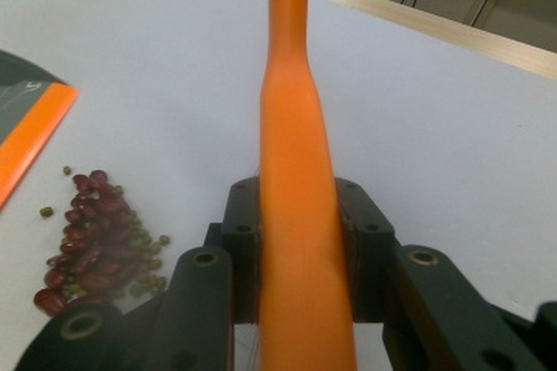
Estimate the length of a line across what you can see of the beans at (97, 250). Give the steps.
Real size ≈ 4.8 cm
Edge pixels: (62, 238), (156, 270)
Size in pixels = √((156 - 62)² + (270 - 238)²) = 99 px
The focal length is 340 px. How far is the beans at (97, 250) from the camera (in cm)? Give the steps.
Depth = focal length × real size / size in pixels = 340 × 4.8 / 99 = 16.5 cm
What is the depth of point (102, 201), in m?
0.167
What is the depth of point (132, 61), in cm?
25.8
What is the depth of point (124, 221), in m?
0.160
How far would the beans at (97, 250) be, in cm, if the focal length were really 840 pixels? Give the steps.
Depth = focal length × real size / size in pixels = 840 × 4.8 / 99 = 40.7 cm
